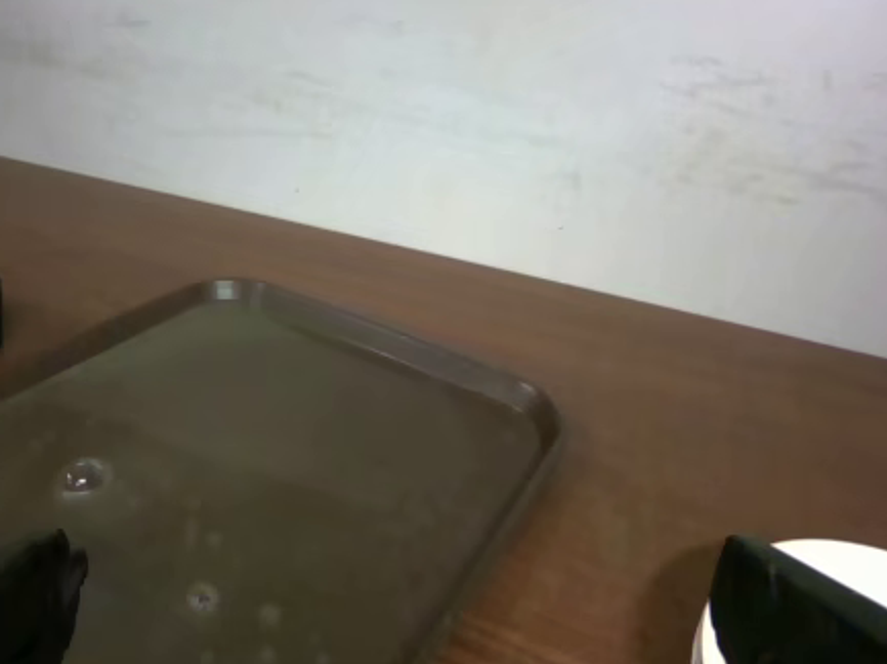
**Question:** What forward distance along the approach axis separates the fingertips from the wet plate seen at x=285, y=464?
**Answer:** Approx. 23.2 cm.

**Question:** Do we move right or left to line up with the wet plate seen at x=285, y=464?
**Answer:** Left.

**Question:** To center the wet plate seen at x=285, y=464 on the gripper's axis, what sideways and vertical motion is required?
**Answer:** 6.1 cm left / 15.5 cm down.

